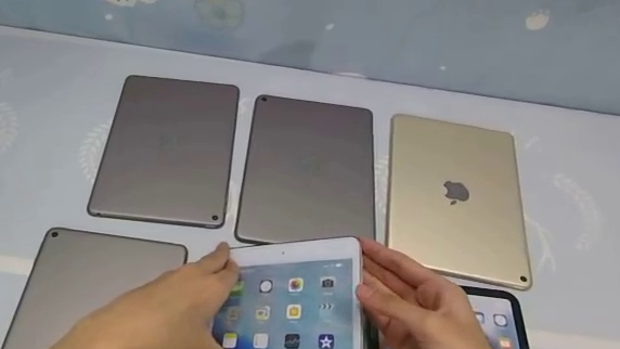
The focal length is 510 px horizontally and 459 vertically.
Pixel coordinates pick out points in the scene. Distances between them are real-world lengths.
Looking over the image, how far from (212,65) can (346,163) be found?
20.8cm

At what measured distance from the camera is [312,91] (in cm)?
60.9

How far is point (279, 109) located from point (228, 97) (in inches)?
2.38

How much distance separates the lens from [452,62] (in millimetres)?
628

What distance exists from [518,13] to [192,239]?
0.41 m

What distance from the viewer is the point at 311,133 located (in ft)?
1.88

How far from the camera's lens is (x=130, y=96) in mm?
554

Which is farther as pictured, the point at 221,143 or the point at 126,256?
the point at 221,143

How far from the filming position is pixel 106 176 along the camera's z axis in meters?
0.49

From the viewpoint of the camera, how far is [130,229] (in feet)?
1.51

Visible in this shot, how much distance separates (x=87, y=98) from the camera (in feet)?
1.77

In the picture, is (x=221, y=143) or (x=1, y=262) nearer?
(x=1, y=262)

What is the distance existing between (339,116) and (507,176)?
0.19 m

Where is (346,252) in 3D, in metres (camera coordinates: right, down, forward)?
(0.028, 0.068, 0.419)

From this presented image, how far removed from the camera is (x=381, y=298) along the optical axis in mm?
357

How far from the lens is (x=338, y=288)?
405 mm

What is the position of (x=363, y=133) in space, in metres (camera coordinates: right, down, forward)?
(0.058, -0.051, 0.586)

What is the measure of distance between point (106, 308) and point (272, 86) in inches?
14.18

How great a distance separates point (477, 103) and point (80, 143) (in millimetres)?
462

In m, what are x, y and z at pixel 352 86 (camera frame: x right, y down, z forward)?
(0.049, -0.117, 0.628)
